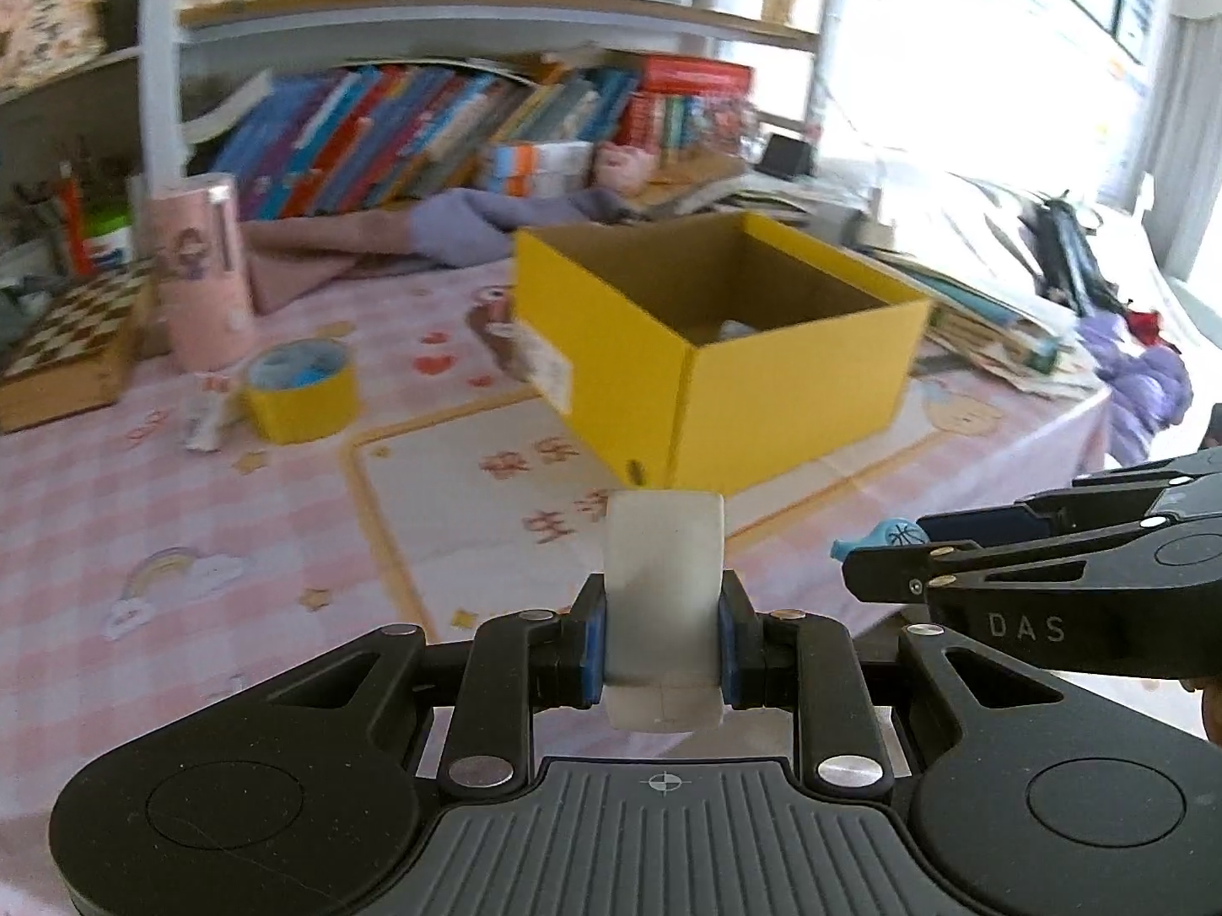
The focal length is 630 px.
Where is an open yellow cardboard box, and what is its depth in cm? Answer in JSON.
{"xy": [750, 377], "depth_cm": 35.5}
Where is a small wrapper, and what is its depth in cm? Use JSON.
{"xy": [207, 419], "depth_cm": 36.1}
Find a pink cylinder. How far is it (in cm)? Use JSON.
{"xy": [202, 272], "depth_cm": 40.6}
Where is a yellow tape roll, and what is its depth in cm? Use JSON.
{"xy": [304, 390], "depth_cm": 38.0}
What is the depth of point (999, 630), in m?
0.120
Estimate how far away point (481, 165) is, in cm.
75.8
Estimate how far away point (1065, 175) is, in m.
2.130
